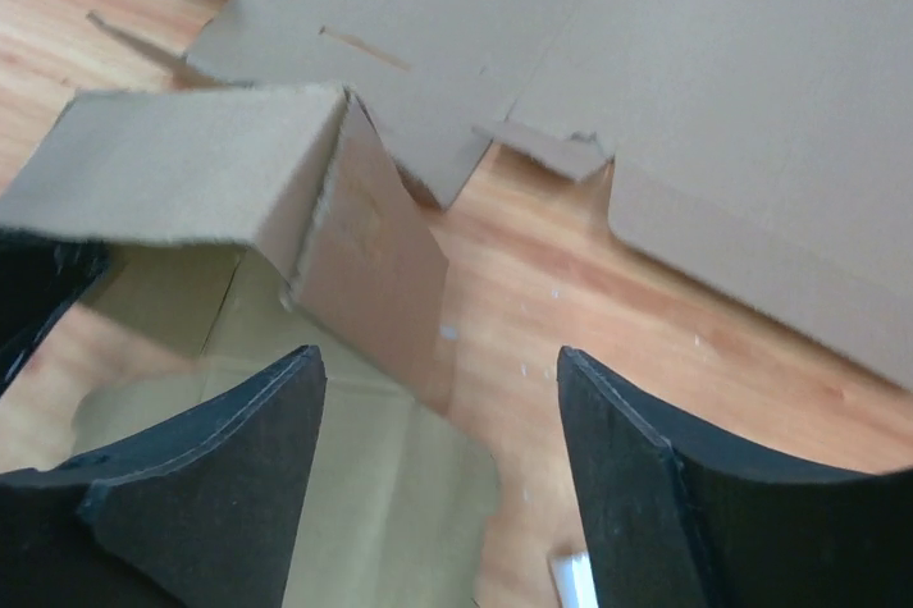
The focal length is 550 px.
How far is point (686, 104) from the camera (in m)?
0.291
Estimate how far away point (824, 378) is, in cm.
24.7
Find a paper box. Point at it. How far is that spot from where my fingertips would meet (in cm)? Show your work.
Where the fingertips would meet: at (421, 364), depth ≈ 14.9 cm
Paper box: at (232, 184), depth ≈ 14.1 cm
Forward = object depth - fingertip depth = 14.1 - 14.9 = -0.8 cm
Right of the fingertips ≈ -4.9 cm
Down from the fingertips ≈ -4.7 cm
Straight-line distance = √(forward² + right² + down²) = √((-0.8)² + (-4.9)² + (-4.7)²) = 6.8 cm
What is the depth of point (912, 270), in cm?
26.0
